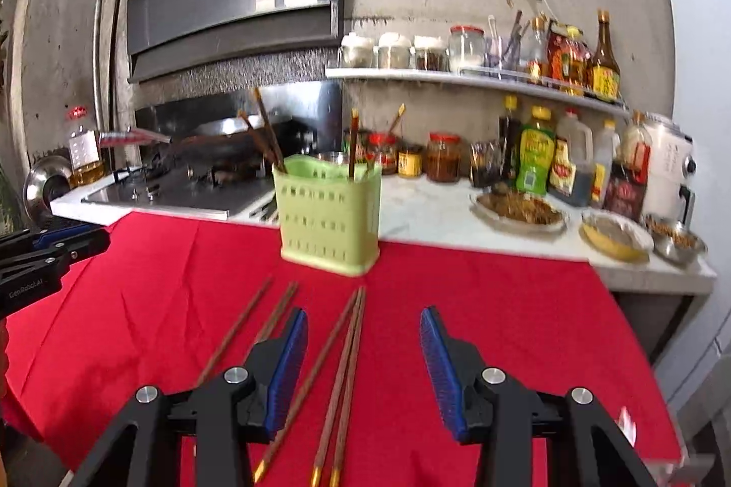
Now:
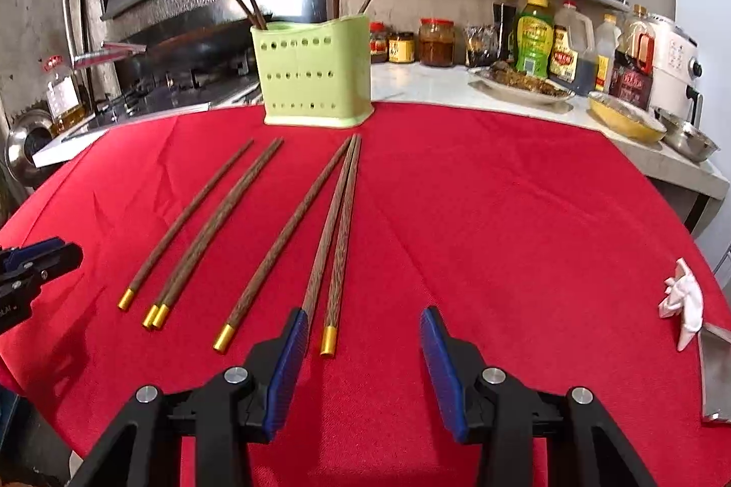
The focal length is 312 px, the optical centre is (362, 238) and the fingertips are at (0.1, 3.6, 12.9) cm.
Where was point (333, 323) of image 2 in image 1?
[339, 471]
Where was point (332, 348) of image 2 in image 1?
out of view
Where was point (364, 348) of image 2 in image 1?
[366, 486]
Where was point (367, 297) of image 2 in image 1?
[364, 453]
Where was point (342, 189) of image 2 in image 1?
[347, 357]
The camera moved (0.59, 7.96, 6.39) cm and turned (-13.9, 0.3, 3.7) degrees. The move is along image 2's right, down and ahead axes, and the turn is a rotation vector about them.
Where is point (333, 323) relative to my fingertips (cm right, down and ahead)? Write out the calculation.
Match in image 1: (339, 471)
Lens distortion: too large to triangulate
Depth ≈ 15.4 cm
Right of the camera = (x - centre x) · depth / focal length = (333 - 362) · 15.4 / 312 = -1.4 cm
Down from the camera = (y - centre y) · depth / focal length = (323 - 238) · 15.4 / 312 = 4.2 cm
From the fingertips = (right, down, depth) - fingertips = (-1.4, 4.2, 15.4) - (0.1, 3.6, 12.9) = (-1.5, 0.6, 2.5) cm
Between the fingers? no
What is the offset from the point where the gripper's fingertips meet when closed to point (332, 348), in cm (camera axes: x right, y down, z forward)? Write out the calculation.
Match in image 1: out of view, so can't triangulate
Depth ≈ 14.3 cm
Right of the camera ≈ -1.4 cm
Down from the camera ≈ 5.3 cm
From the fingertips = (right, down, depth) - fingertips = (-1.4, 5.3, 14.3) - (0.1, 3.6, 12.9) = (-1.5, 1.7, 1.4) cm
Between the fingers? no
